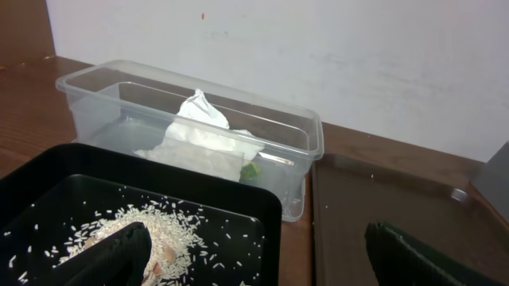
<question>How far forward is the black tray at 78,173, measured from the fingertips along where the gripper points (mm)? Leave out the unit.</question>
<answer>197</answer>
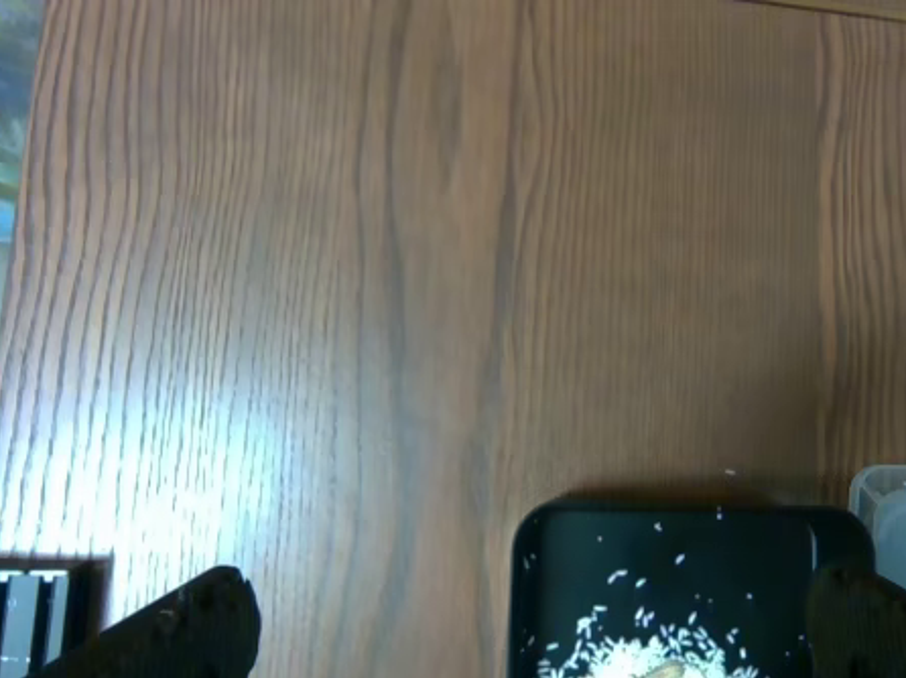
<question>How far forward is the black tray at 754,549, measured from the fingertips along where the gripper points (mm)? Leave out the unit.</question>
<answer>218</answer>
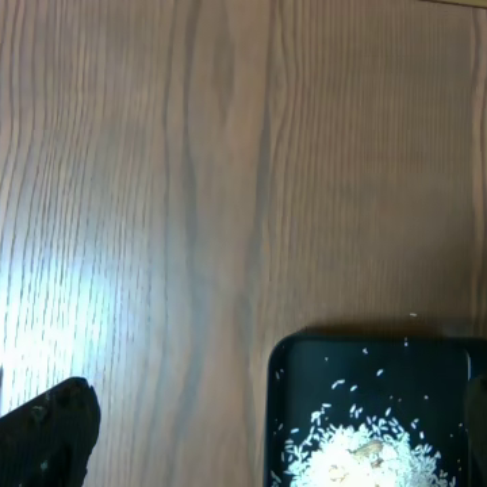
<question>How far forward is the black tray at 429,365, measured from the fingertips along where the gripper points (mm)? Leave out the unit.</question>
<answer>218</answer>
